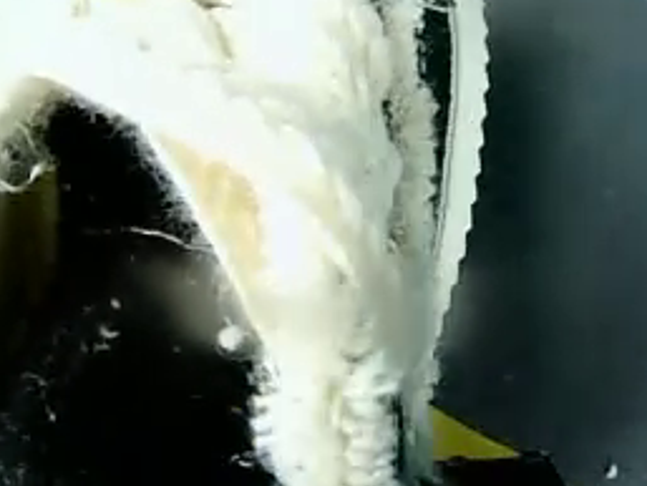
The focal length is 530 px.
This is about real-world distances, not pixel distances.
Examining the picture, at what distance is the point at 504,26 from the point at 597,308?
0.08 metres

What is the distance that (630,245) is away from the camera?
12.0 centimetres

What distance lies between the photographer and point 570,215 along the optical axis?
12.1cm

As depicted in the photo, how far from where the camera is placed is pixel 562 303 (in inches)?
4.86

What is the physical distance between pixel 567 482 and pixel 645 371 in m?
0.04

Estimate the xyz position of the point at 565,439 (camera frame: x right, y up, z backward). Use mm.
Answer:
(64, -54, -126)

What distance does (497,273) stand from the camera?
12.5cm

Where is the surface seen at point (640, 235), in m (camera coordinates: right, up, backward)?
(0.081, 0.001, -0.119)

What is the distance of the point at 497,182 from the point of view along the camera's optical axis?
0.404ft

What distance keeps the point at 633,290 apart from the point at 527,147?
47 millimetres

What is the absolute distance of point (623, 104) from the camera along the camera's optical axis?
0.12m

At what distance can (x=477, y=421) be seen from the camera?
129 millimetres

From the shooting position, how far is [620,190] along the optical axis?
0.391ft

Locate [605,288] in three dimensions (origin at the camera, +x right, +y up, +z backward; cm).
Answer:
(7.1, -1.2, -12.2)

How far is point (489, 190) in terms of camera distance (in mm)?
124
